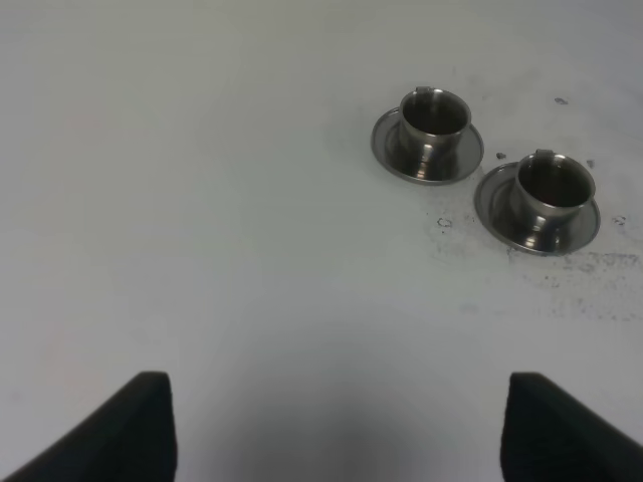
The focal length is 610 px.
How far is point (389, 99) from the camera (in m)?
0.561
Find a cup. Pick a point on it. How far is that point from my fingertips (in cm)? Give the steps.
Where the fingertips would meet: at (343, 393), depth ≈ 12.4 cm
Cup: at (553, 188), depth ≈ 46.5 cm
Forward = object depth - fingertip depth = 46.5 - 12.4 = 34.1 cm
Right of the fingertips ≈ 16.8 cm
Down from the fingertips ≈ -7.3 cm
Distance = √(forward² + right² + down²) = √(34.1² + 16.8² + (-7.3)²) = 38.7 cm
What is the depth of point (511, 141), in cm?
53.8
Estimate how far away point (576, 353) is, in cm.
40.6
